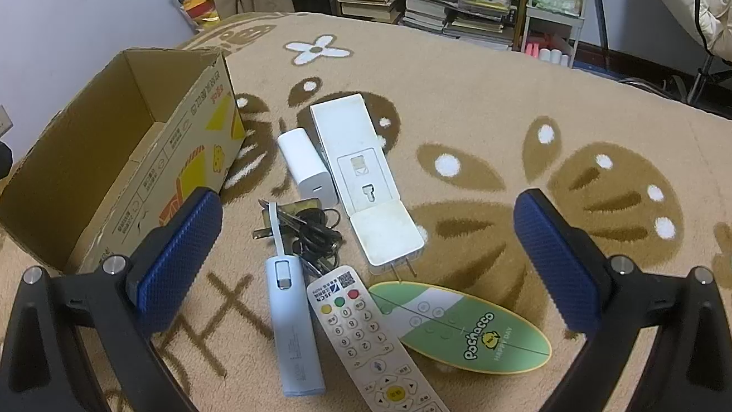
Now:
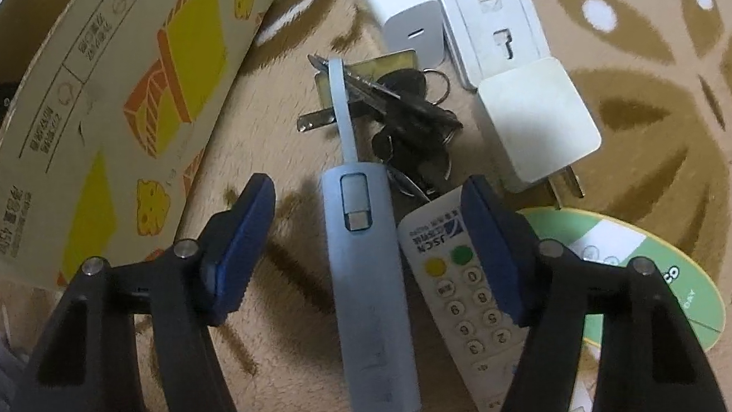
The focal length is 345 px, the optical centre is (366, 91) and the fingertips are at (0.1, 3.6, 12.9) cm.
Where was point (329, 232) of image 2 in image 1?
[269, 290]
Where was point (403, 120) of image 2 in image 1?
[309, 235]
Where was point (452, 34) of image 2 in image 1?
[339, 188]
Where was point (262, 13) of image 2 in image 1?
[228, 168]
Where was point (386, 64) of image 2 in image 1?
[301, 205]
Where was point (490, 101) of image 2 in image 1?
[356, 225]
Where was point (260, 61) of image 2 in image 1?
[227, 199]
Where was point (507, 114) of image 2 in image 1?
[365, 232]
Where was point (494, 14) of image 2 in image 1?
[363, 176]
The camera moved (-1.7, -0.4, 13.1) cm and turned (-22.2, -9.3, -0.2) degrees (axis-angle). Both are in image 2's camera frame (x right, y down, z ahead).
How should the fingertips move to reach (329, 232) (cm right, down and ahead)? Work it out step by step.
Match in image 1: (269, 290)
Lens distortion: too large to triangulate
Estimated depth ≈ 12.2 cm
Right of the camera ≈ -1.4 cm
Down from the camera ≈ 5.3 cm
Offset = (right, down, depth) - fingertips = (-1.4, 5.3, 12.2) - (0.1, 3.6, 12.9) = (-1.5, 1.7, -0.7) cm
If I closed now, would that point be between the fingertips? maybe
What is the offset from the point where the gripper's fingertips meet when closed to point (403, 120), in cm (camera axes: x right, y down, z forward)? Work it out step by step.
Match in image 1: (309, 235)
Lens distortion: too large to triangulate
Estimated depth ≈ 13.8 cm
Right of the camera = (x - centre x) × depth / focal length = (403 - 366) × 13.8 / 345 = 1.5 cm
Down from the camera = (y - centre y) × depth / focal length = (120 - 91) × 13.8 / 345 = 1.2 cm
Offset = (right, down, depth) - fingertips = (1.5, 1.2, 13.8) - (0.1, 3.6, 12.9) = (1.4, -2.4, 0.9) cm
If I closed now, would that point be between the fingertips? no
